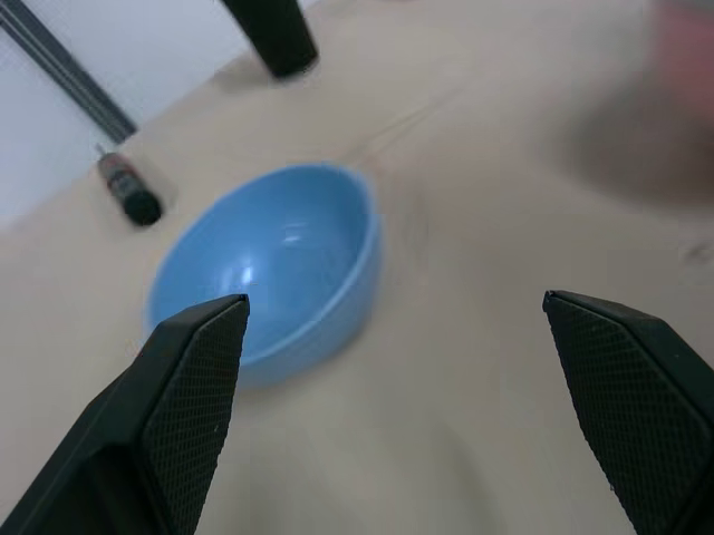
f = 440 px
The direct distance between the blue bowl at (269, 262) and the spot at pixel (305, 61) works out to 353 mm.
When the spot at pixel (639, 418) and the blue bowl at (269, 262) are compared by camera distance, the farther is the blue bowl at (269, 262).
Depth-wise, of the spot at pixel (314, 247) and the spot at pixel (305, 61), the nearer is the spot at pixel (314, 247).
The spot at pixel (590, 389) appears at a camera distance of 84 mm.
The distance from the camera to the spot at pixel (690, 351) is 68 mm.
Judging by eye, the spot at pixel (411, 221) is 286 mm from the camera.
